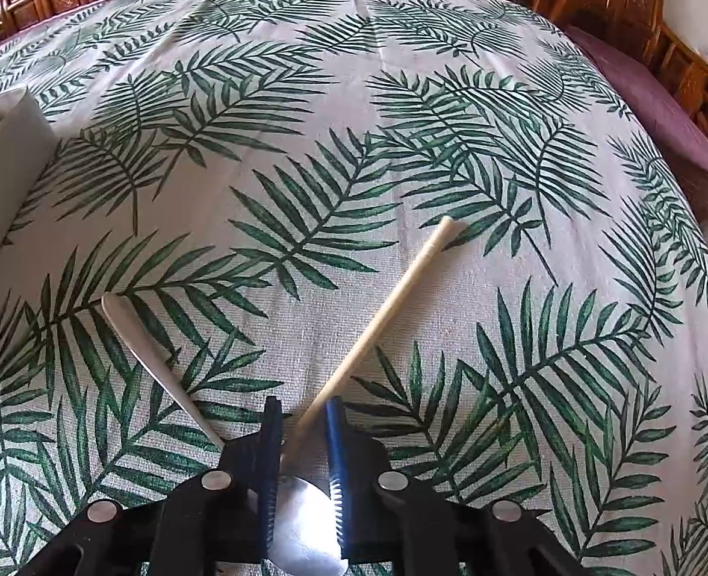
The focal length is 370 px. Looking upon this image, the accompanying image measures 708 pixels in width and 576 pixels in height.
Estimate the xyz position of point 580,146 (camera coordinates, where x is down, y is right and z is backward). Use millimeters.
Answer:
(-109, 175, -230)

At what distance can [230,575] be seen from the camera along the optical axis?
0.306 feet

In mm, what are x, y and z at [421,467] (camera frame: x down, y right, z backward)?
(63, 25, -120)

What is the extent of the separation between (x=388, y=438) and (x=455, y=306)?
6.1cm

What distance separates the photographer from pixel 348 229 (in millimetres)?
165

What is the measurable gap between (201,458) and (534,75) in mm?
389

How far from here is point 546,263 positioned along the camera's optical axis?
0.556 ft

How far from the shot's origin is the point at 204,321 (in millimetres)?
137

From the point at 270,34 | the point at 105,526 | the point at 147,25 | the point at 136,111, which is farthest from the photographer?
the point at 147,25

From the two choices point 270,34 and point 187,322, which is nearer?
point 187,322

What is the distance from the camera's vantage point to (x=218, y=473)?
0.07m

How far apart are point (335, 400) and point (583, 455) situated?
112 millimetres

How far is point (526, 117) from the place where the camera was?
233 millimetres

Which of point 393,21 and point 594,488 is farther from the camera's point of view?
point 393,21

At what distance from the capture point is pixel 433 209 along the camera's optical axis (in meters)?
0.18

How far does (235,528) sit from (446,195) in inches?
6.67

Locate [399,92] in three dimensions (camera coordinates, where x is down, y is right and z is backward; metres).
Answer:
(-0.132, 0.034, -0.226)

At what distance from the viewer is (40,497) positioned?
3.58 inches

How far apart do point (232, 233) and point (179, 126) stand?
98 mm

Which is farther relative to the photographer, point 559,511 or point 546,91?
point 546,91

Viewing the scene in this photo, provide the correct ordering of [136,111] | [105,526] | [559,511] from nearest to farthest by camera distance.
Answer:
[105,526]
[559,511]
[136,111]

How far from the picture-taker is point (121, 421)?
11.4 centimetres

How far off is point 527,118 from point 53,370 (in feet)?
1.06
